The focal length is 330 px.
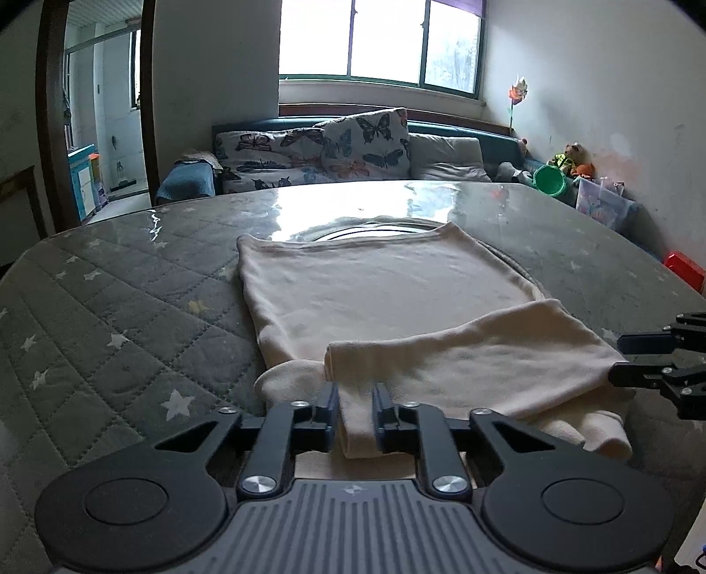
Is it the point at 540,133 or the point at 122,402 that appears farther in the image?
the point at 540,133

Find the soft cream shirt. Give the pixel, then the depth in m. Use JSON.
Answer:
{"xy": [379, 291], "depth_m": 0.304}

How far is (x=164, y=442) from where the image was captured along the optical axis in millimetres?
72

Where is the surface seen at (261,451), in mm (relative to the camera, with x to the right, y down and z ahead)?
(-23, 35, 75)

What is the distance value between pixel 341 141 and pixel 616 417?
1.908m

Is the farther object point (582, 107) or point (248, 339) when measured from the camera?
point (582, 107)

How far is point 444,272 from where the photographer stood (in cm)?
34.2

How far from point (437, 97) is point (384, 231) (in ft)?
9.707

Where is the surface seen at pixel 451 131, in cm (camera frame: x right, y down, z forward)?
(71.3, -133.3, 209.3)

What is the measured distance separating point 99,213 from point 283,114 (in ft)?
7.200

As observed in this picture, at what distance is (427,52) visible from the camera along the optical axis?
2.347 m

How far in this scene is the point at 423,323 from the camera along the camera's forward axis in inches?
10.58

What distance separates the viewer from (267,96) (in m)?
1.662

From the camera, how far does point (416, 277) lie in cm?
32.8

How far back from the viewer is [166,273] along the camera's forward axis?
315 millimetres

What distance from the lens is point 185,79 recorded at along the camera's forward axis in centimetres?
139.1

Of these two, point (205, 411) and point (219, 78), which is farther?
point (219, 78)

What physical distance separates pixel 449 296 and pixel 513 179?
2.334 metres
